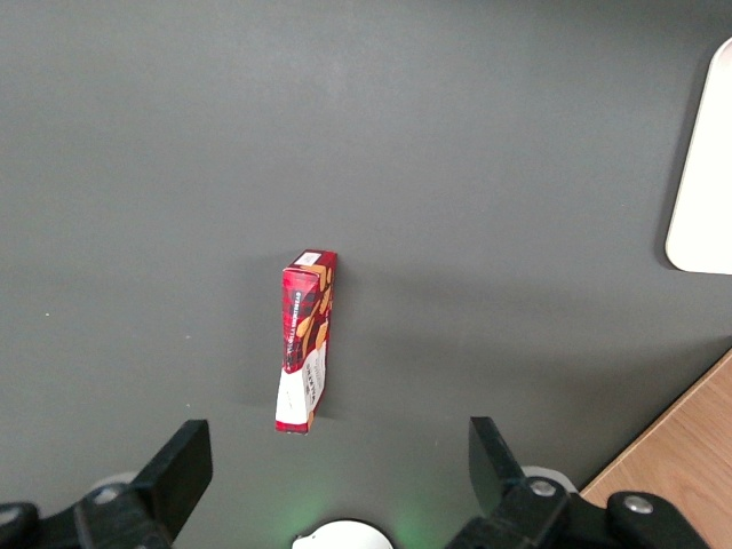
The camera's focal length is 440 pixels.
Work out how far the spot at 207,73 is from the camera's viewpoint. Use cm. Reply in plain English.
Relative to the camera, the spot at 207,73 sits at a depth of 53.5 centimetres.
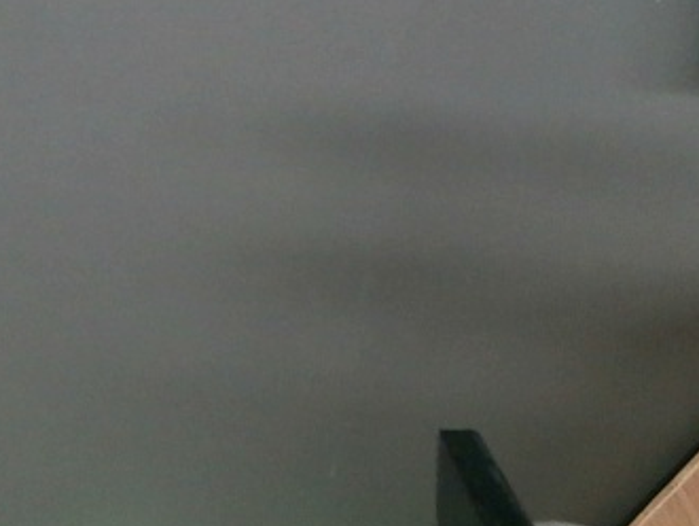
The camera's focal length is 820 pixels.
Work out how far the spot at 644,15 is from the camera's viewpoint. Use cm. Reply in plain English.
Relative to the camera, the spot at 644,15 sits at a depth of 52.9 centimetres.
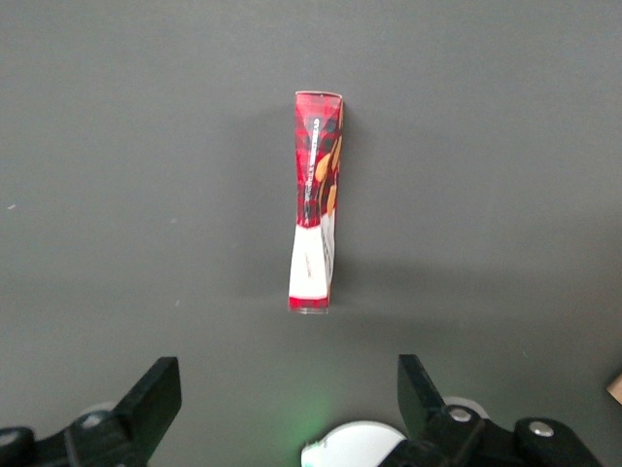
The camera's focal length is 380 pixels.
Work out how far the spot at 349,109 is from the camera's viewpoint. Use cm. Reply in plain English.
Relative to the camera, the spot at 349,109 sits at a depth of 42.7 centimetres.
